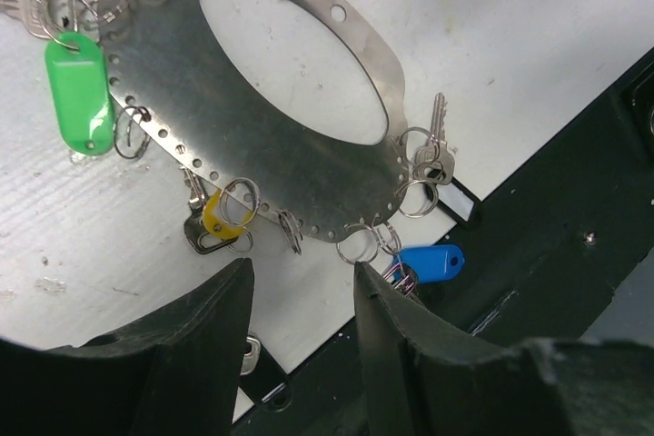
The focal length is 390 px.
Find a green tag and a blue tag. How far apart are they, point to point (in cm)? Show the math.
Green tag: at (75, 65), depth ≈ 16.2 cm
Blue tag: at (437, 261), depth ≈ 23.1 cm
Difference in the image plane ≈ 19.3 cm
Depth difference = 23.1 - 16.2 = 6.9 cm
Total distance = √(difference in the image plane² + depth difference²) = √(19.3² + 6.9²) = 20.5 cm
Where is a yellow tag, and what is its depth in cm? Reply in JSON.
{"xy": [220, 229], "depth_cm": 18.9}
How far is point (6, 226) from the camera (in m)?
0.162
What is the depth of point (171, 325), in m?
0.084
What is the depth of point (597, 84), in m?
0.270
